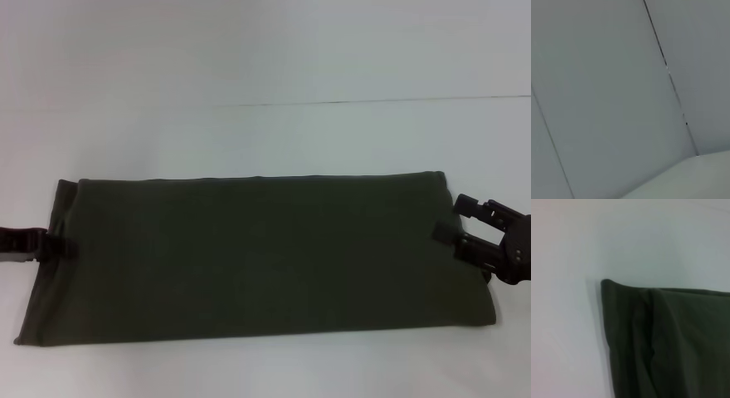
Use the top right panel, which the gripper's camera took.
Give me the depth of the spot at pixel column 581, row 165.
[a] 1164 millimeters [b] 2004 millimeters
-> a
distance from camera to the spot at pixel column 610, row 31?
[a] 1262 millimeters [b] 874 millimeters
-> a
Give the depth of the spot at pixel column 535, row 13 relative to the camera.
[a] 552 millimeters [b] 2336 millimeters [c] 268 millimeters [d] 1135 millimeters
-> d
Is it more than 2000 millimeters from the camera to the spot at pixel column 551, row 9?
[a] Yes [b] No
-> b
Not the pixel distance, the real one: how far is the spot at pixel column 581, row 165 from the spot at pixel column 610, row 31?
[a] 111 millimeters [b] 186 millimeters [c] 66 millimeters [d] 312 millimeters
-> d
